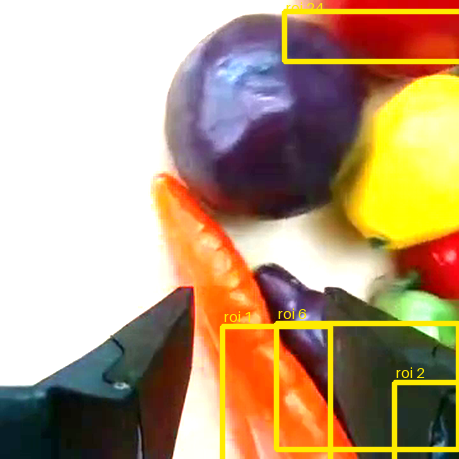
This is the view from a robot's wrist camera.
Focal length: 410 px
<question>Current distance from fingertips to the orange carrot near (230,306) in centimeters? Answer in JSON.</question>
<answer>{"answer_cm": 3.1}</answer>
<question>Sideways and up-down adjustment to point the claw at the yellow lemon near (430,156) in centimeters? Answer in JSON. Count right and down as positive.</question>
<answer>{"right_cm": 6.4, "down_cm": -3.3}</answer>
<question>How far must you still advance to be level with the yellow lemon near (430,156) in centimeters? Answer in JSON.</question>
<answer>{"answer_cm": 4.1}</answer>
